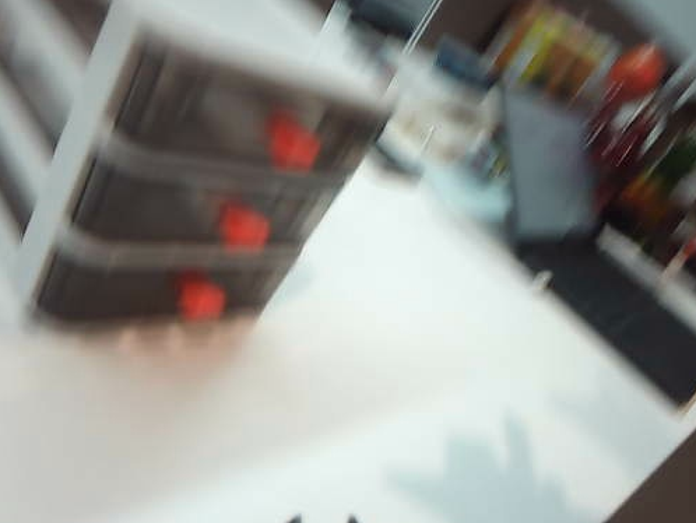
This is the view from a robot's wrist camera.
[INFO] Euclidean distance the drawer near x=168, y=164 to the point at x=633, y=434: 435 millimetres
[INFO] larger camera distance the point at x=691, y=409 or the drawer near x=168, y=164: the point at x=691, y=409
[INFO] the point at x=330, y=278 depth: 459 millimetres
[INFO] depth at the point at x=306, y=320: 402 millimetres
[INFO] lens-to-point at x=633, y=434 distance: 507 millimetres
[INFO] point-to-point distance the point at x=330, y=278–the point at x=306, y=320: 64 millimetres
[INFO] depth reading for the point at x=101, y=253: 273 millimetres
